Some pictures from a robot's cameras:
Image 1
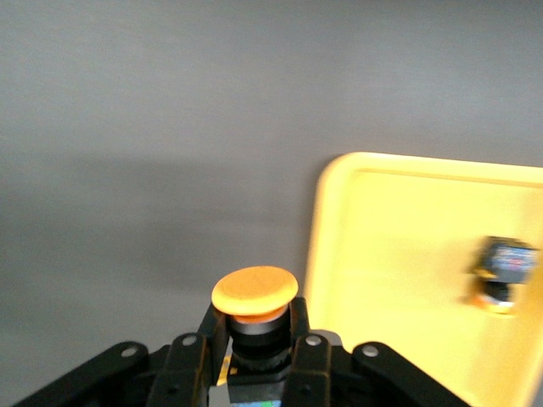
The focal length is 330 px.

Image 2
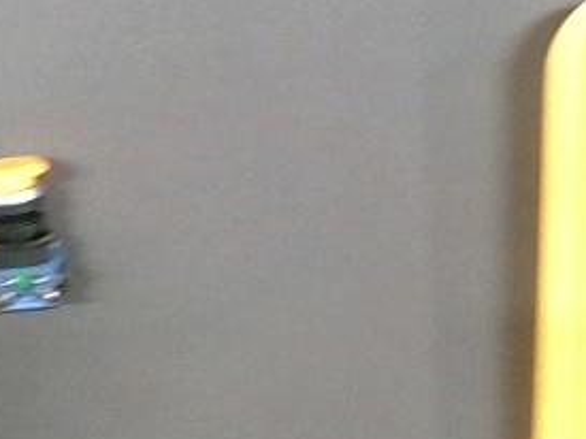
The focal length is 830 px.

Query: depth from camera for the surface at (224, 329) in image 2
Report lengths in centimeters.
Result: Seen from the camera, the surface at (224, 329) in image 2 lies at a depth of 46.6 centimeters.
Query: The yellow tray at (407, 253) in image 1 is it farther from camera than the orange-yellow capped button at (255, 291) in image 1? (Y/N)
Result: Y.
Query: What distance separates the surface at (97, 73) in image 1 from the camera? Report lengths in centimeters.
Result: The distance between the lens and the surface at (97, 73) in image 1 is 31.8 centimeters.
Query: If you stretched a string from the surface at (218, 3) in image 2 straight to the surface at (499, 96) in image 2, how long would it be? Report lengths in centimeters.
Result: distance from the surface at (218, 3) in image 2 to the surface at (499, 96) in image 2 is roughly 15.4 centimeters
